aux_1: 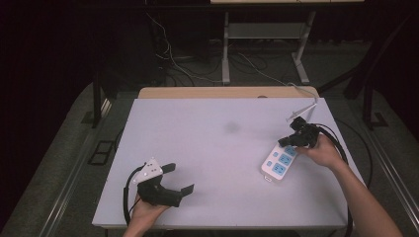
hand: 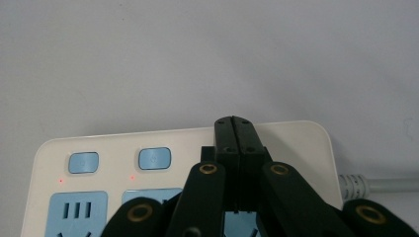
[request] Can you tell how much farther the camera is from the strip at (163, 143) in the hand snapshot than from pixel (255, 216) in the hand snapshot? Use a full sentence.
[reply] Relative to the camera, the strip at (163, 143) in the hand snapshot is deeper than pixel (255, 216) in the hand snapshot by 0.035 meters.
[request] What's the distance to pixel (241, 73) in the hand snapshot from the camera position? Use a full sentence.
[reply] The estimated depth of pixel (241, 73) in the hand snapshot from the camera is 0.149 meters.
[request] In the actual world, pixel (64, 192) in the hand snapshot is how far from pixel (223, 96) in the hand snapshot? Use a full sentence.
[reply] The 3D distance between pixel (64, 192) in the hand snapshot and pixel (223, 96) in the hand snapshot comes to 0.109 meters.
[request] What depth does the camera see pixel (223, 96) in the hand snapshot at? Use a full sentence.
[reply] Looking through the camera, pixel (223, 96) in the hand snapshot is about 0.147 meters away.
